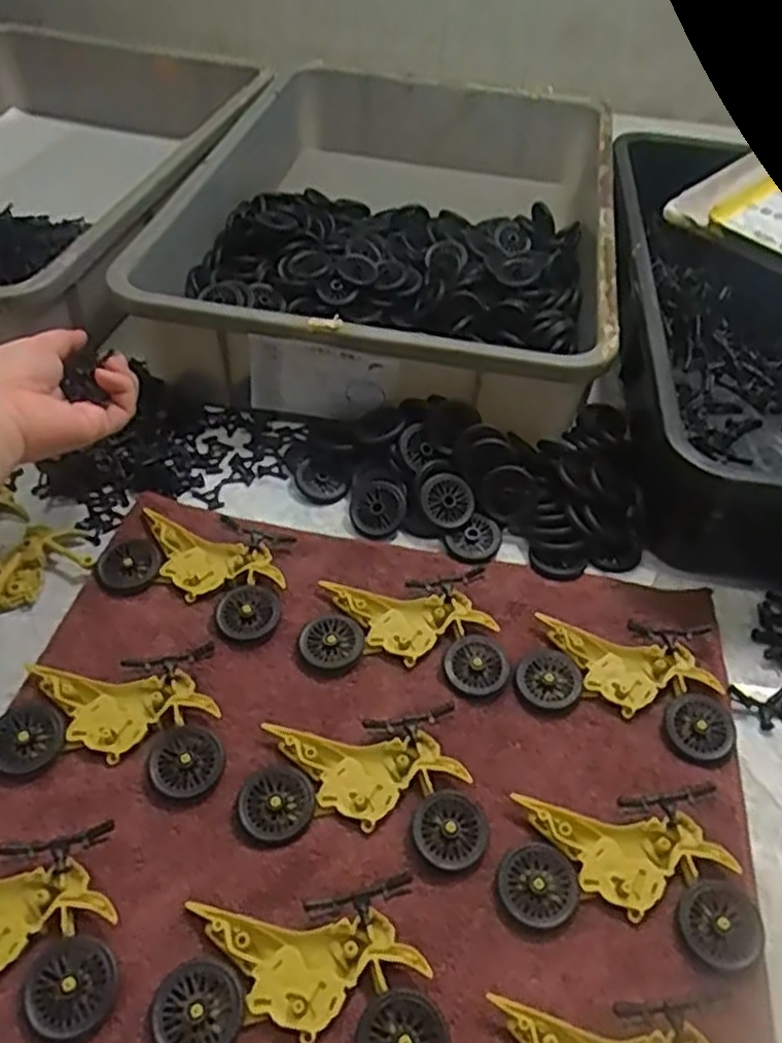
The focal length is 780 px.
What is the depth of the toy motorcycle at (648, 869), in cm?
37.1
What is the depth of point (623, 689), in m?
0.438
